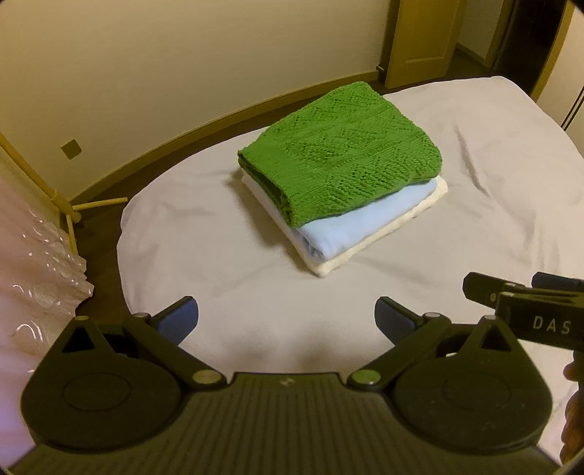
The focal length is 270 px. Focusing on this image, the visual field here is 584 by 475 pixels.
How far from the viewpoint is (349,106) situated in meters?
0.415

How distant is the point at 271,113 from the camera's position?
57.82 inches

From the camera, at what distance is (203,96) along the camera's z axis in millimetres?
1188

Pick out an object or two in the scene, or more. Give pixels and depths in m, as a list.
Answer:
- wooden rack (55, 194): 0.828 m
- wall (183, 66): 1.002 m
- bed (493, 190): 0.456 m

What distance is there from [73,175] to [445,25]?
254.4 centimetres

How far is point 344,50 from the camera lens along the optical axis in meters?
1.353

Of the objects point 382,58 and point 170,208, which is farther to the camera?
point 382,58

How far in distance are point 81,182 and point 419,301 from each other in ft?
4.973

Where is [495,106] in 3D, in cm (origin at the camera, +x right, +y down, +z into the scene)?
(66.3, -40.2, 60.8)

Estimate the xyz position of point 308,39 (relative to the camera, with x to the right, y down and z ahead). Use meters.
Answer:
(0.113, -1.042, 1.200)

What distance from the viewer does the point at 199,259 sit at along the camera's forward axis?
40.7cm

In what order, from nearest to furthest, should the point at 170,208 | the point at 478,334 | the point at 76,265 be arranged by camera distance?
1. the point at 478,334
2. the point at 170,208
3. the point at 76,265

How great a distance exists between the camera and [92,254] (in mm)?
1033

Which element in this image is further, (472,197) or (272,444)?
(472,197)

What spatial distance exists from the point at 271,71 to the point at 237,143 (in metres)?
1.037

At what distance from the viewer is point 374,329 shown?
1.180 feet

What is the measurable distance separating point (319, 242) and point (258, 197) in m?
0.145

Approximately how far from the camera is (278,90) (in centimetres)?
140.2
